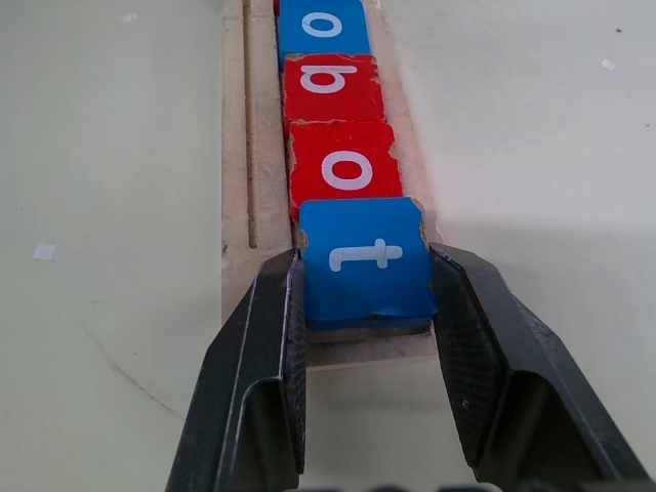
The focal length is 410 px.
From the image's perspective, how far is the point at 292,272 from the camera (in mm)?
83

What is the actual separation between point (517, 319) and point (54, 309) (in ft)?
0.343

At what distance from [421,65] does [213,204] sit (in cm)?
9.2

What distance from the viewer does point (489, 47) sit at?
15.6 cm

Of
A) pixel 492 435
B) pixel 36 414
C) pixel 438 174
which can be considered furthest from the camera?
pixel 438 174

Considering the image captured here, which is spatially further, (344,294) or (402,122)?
(402,122)

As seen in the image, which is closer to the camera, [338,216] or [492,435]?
[492,435]

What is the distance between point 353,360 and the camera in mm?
97

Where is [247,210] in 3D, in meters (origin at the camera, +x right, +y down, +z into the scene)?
(-0.020, -0.009, 0.110)

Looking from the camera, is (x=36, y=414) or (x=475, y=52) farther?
(x=475, y=52)

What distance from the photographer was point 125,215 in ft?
0.367

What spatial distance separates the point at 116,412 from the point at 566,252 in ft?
0.405

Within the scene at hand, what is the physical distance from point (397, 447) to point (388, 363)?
19 mm

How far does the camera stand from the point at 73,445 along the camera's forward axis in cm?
8.6

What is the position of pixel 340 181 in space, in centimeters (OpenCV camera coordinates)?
(0.5, -1.6, 10.3)

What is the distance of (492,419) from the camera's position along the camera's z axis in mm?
63

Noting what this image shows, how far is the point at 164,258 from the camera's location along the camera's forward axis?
106 mm

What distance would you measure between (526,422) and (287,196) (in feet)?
0.253

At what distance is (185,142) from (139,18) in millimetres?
64

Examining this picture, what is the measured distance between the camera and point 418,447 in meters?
0.082

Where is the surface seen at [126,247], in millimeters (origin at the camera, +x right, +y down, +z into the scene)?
(-53, 1, 108)

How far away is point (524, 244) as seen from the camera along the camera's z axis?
0.376ft

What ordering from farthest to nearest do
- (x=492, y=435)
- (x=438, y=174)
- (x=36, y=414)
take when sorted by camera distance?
(x=438, y=174)
(x=36, y=414)
(x=492, y=435)
